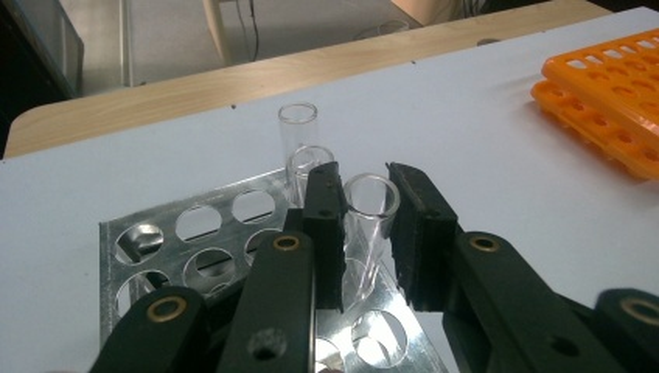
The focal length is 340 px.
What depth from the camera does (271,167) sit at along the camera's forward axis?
0.262 metres

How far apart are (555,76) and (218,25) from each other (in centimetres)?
144.6

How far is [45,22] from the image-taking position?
1205 mm

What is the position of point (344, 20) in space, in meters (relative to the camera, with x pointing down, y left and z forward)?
(-0.965, -0.089, 1.960)

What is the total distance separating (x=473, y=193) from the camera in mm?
251

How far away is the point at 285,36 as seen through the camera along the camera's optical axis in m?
1.823

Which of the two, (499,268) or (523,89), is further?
(523,89)

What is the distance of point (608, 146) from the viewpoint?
0.860ft

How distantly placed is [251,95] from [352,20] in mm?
1838

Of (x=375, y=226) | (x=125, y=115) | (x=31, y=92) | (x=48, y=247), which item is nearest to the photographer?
(x=375, y=226)

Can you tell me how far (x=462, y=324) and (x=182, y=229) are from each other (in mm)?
115

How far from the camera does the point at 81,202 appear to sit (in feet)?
0.772

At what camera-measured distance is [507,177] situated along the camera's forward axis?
0.861ft

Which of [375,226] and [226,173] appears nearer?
[375,226]

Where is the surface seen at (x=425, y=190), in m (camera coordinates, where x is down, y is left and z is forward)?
(0.001, -0.026, 0.090)

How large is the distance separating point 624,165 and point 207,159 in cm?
33.7

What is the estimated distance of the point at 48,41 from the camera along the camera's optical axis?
3.927 feet

